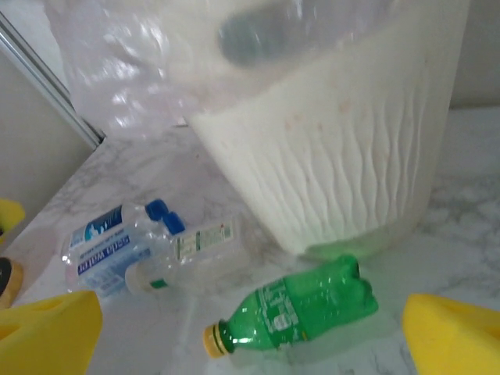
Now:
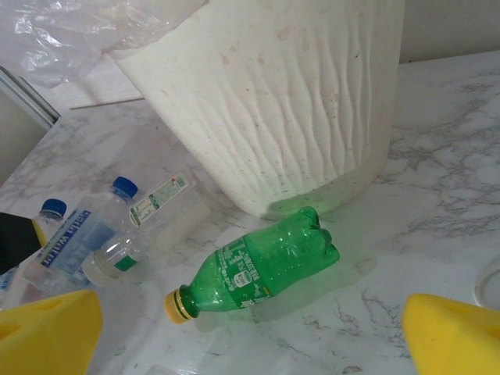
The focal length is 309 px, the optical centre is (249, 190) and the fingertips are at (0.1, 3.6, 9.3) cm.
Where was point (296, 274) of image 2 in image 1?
[334, 320]
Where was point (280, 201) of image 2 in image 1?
[320, 245]
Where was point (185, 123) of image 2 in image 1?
[239, 170]
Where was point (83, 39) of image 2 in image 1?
[168, 109]
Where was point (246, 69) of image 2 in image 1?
[305, 134]
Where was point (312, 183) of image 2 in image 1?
[354, 231]
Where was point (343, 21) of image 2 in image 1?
[400, 96]
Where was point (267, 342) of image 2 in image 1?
out of view
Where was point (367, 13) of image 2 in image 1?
[423, 88]
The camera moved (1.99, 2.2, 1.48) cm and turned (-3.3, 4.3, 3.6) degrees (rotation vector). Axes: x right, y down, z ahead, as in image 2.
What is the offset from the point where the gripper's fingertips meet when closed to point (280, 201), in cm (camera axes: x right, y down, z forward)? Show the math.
In image 1: (320, 245)
Lens distortion: small
With the camera's turn undone = (320, 245) rotated by (3.3, -4.3, -3.6) degrees = (298, 222)
Shift in y = 222 - 201 = 21 px
Pixels from centre = 222 - 190 = 32 px
Depth = (focal length × move down - pixels from centre × move ahead) / shift = (309 × 2.2 - 32 × 1.48) / 21 = (679.8 - 47.36) / 21 = 632.44 / 21 = 30.1 cm
Right of the camera = (x - centre x) × depth / focal length = (280 - 249) × 30.1 / 309 = 3.0 cm
Down from the camera = (y - centre y) × depth / focal length = (201 - 190) × 30.1 / 309 = 1.1 cm
From the fingertips = (right, down, depth) - fingertips = (3.0, 1.1, 30.1) - (0.1, 3.6, 9.3) = (2.9, -2.5, 20.8) cm
Would closing now pinch that exact spot? no
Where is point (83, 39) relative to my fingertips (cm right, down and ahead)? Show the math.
In image 1: (168, 109)
Lens distortion: small
With the camera's turn undone = (168, 109) rotated by (3.3, -4.3, -3.6) degrees = (135, 94)
Shift in y = 94 - 39 = 55 px
Pixels from centre = 94 - 190 = -96 px
Depth = (focal length × move down - pixels from centre × move ahead) / shift = (309 × 2.2 - (-96) × 1.48) / 55 = (679.8 - (-142.08)) / 55 = 821.88 / 55 = 14.9 cm
Right of the camera ≈ -8.1 cm
Down from the camera ≈ -7.4 cm
From the fingertips = (right, down, depth) - fingertips = (-8.1, -7.4, 14.9) - (0.1, 3.6, 9.3) = (-8.2, -11.0, 5.6) cm
Would closing now pinch that exact spot? no
